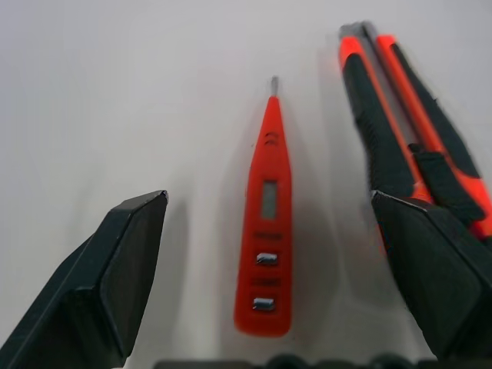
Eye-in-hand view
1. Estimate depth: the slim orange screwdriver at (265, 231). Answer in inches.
Approx. 3.9 in.
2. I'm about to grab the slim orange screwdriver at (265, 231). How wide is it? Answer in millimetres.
Approx. 16 mm.
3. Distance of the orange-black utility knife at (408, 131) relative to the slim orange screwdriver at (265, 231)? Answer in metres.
Approx. 0.079 m.
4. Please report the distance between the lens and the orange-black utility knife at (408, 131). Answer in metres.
Approx. 0.128 m.
